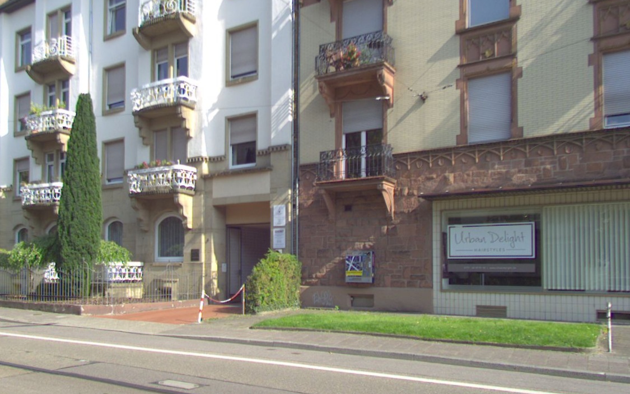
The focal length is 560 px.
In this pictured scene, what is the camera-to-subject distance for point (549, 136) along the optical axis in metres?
16.9

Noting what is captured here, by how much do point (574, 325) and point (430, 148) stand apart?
6834mm

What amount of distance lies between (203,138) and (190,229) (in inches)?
143

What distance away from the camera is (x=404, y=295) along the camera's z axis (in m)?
18.2

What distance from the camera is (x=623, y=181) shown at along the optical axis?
1509 centimetres

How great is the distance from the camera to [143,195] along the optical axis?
22.2 metres

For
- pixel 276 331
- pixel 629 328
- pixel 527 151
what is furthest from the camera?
pixel 527 151

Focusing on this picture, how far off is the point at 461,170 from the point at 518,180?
1617mm

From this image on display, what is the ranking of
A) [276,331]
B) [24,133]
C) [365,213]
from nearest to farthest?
[276,331] < [365,213] < [24,133]

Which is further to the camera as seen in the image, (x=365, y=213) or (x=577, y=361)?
(x=365, y=213)

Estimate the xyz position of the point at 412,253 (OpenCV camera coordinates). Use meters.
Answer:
(3.02, 1.76, 18.26)

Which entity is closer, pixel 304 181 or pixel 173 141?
pixel 304 181

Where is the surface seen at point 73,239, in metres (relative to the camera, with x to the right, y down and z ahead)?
(-8.12, 1.33, 17.89)

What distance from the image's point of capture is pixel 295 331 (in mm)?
13247

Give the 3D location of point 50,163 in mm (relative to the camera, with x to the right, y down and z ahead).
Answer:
(-13871, -1781, 28004)

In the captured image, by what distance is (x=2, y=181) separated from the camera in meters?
29.3

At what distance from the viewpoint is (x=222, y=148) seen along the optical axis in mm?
22378

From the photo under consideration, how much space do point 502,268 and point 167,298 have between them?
12.9 m

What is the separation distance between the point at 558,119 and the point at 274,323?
966 centimetres

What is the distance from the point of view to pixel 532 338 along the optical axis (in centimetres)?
1153

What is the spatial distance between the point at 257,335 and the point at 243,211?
32.7ft

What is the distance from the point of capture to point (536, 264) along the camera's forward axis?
54.5 feet

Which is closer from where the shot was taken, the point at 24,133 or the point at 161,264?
the point at 161,264
